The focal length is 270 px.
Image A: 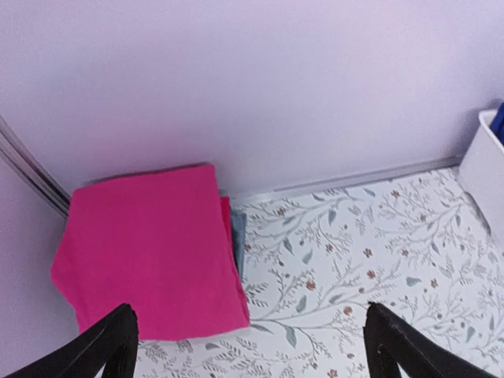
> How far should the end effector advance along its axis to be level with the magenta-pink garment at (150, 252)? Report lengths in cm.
20.7 centimeters
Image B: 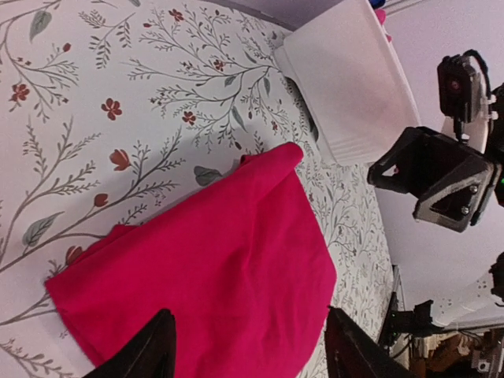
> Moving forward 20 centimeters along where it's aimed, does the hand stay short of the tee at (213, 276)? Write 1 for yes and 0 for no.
0
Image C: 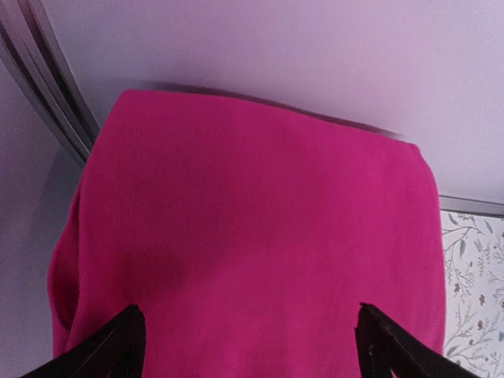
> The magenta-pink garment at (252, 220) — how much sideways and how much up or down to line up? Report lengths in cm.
Right by 0.1 centimeters / up by 0.3 centimeters
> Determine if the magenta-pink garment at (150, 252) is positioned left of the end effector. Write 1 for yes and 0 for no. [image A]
1
